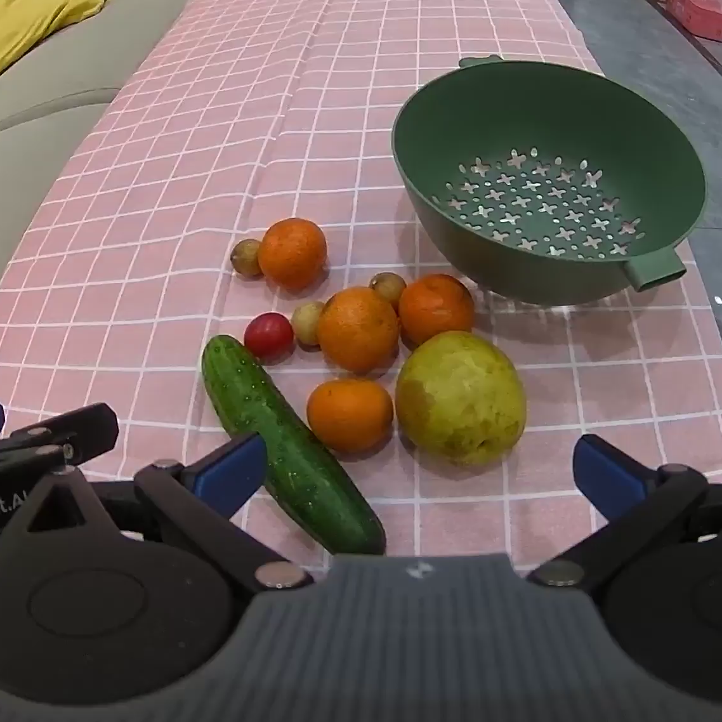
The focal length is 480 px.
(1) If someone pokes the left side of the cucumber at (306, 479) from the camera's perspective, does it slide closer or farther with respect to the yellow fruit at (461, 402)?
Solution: closer
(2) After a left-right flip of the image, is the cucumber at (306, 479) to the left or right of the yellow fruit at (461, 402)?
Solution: right
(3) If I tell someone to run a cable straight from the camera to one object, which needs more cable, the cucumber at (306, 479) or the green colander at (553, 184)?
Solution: the green colander
